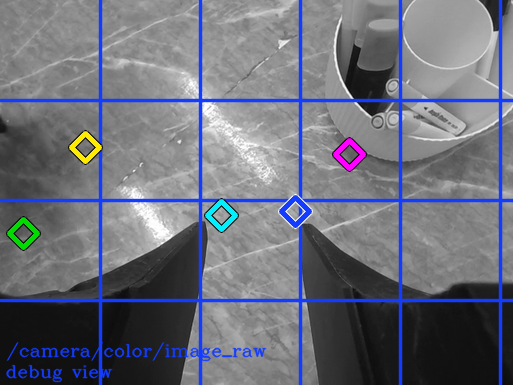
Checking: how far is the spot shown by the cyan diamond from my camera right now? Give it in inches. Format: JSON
{"answer_in": 13.0}
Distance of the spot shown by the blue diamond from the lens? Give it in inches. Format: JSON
{"answer_in": 12.8}
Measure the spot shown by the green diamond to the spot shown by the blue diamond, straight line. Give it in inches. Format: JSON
{"answer_in": 11.7}
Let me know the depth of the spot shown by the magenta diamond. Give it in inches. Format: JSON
{"answer_in": 13.0}
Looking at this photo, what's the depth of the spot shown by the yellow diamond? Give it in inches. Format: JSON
{"answer_in": 13.9}
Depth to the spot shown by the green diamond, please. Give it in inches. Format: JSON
{"answer_in": 13.5}
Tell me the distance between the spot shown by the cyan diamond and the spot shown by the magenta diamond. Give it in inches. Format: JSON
{"answer_in": 5.8}
